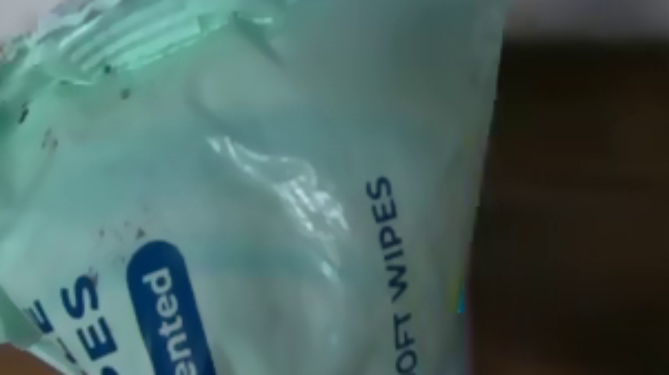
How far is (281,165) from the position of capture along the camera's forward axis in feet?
0.23

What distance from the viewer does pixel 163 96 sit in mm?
74

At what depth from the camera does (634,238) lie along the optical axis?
0.23 metres

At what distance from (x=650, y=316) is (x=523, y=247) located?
0.04 metres

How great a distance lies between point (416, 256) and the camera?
0.232ft

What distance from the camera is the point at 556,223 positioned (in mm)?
232

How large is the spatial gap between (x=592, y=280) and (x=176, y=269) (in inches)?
7.16

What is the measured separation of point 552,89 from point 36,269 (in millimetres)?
210

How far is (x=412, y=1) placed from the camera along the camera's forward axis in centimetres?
7.7

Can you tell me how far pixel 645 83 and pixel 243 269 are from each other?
21.5 centimetres

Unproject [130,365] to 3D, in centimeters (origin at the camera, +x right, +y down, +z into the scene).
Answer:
(-2.0, 1.8, 7.0)

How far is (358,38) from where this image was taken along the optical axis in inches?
2.91

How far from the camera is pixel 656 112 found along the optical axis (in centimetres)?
24.2

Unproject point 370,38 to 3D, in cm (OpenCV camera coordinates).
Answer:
(0.4, -1.5, 7.4)

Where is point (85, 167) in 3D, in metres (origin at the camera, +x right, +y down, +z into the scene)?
(-0.026, -0.002, 0.074)

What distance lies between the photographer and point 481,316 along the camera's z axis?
223 millimetres

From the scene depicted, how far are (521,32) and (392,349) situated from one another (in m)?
0.21
